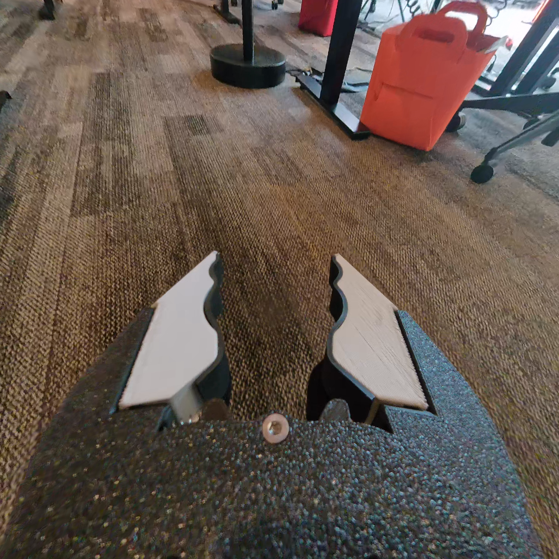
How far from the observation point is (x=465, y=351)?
449 mm

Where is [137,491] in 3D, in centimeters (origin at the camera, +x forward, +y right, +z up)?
(4.3, -2.6, -3.9)

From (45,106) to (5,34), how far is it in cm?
102.2

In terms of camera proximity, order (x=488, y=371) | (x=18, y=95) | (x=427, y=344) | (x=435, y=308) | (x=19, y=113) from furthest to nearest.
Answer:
(x=18, y=95), (x=19, y=113), (x=435, y=308), (x=488, y=371), (x=427, y=344)

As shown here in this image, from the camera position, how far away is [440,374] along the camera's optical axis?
6.8 cm

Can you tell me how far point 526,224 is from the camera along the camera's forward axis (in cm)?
68.2

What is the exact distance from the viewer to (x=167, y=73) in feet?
3.721

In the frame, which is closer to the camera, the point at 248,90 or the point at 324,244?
the point at 324,244

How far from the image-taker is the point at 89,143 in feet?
2.438

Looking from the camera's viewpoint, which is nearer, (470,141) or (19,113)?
(19,113)

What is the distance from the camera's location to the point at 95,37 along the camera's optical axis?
1.354 meters

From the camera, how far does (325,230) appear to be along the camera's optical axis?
1.990 ft

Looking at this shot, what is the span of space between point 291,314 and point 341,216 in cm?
33.3

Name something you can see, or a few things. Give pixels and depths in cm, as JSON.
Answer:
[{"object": "orange fabric tote bag", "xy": [423, 81], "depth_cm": 74.1}]

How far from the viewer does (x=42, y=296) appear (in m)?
0.440

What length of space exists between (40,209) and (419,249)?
0.935 meters

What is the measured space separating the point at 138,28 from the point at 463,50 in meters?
1.969

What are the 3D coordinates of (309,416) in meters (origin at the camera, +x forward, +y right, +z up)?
(0.365, 0.047, -0.214)
